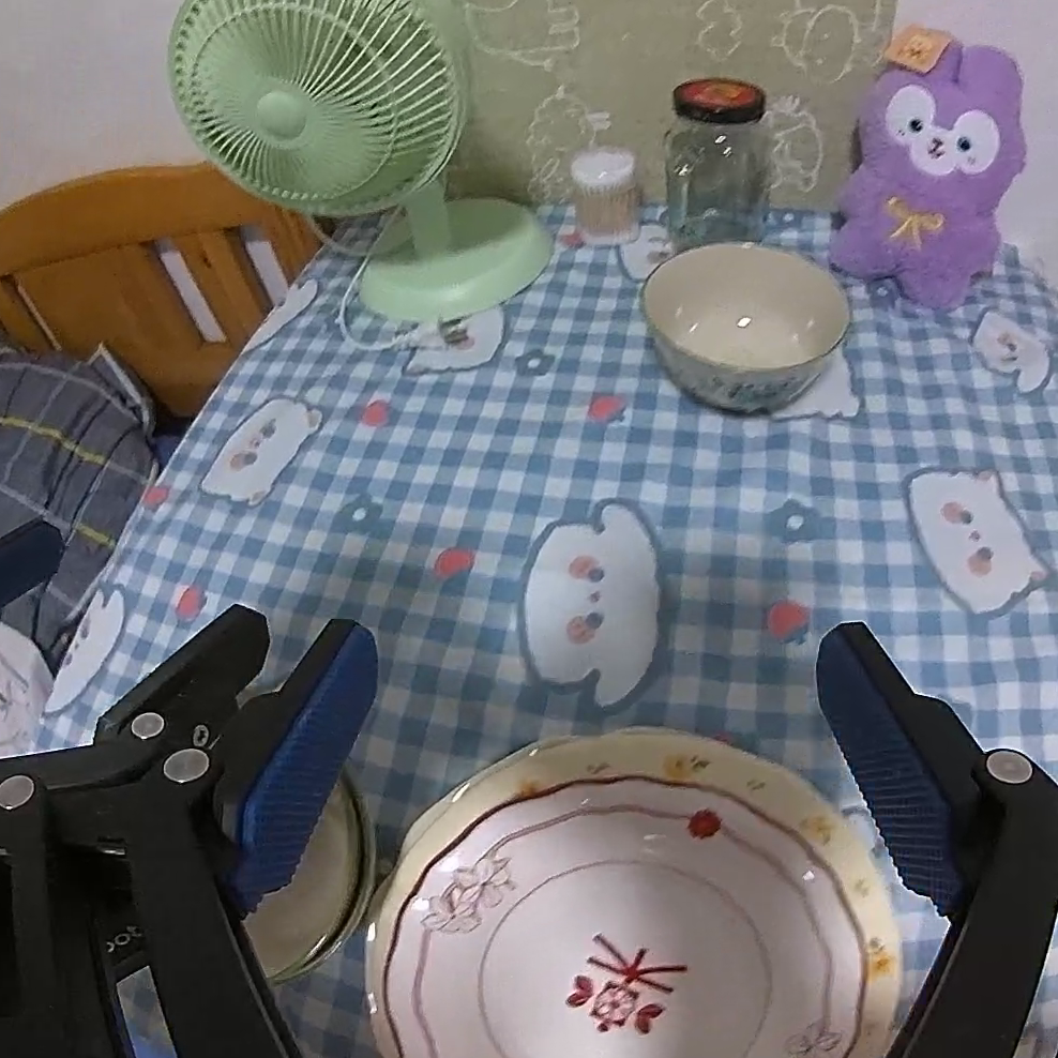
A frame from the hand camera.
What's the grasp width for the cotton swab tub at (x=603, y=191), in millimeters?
Approx. 54 mm.

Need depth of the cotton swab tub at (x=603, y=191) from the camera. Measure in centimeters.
Approx. 51.2 cm.

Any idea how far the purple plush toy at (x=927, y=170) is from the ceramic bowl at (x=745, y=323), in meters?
Approx. 0.191 m.

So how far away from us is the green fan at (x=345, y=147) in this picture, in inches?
Approx. 14.0 in.

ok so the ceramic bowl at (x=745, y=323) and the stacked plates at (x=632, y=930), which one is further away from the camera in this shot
The ceramic bowl.

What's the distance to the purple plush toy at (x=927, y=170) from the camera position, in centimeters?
Approx. 41.3 cm.

